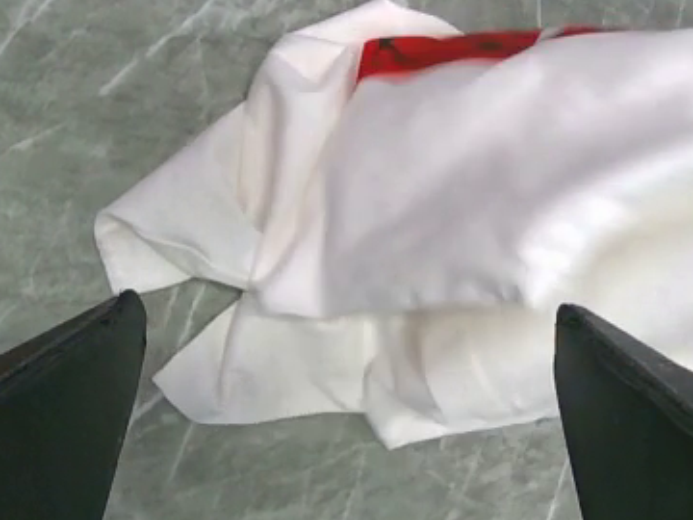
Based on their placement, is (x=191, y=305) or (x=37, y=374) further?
(x=191, y=305)

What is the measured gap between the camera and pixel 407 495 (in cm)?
43.9

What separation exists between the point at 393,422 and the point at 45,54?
9.78 inches

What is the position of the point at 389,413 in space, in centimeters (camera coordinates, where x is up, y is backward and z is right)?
(-8.1, -40.2, 2.3)

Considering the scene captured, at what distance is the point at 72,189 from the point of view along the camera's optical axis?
0.341 m

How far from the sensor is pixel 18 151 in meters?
0.329

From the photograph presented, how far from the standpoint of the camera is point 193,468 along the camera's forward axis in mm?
373

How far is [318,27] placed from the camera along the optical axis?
1.283ft

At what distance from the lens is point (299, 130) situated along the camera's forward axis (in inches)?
13.88

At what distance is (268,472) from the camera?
394mm

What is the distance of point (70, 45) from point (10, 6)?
0.092 ft

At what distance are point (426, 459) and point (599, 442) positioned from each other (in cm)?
33.7

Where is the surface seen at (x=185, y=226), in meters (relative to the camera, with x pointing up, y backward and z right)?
(0.015, -0.342, -0.072)

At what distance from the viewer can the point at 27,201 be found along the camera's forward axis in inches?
13.06

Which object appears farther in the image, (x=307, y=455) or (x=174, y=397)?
(x=307, y=455)

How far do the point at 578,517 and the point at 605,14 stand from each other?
350 millimetres

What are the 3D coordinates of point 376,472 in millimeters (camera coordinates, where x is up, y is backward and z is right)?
(-119, -428, 17)

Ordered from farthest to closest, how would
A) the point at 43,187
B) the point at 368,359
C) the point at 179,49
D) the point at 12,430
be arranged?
the point at 368,359
the point at 179,49
the point at 43,187
the point at 12,430

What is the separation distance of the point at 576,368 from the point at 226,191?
0.244m

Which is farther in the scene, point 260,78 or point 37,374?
point 260,78

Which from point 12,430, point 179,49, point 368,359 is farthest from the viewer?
point 368,359

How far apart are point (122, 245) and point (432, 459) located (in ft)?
0.723

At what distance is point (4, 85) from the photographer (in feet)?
1.068
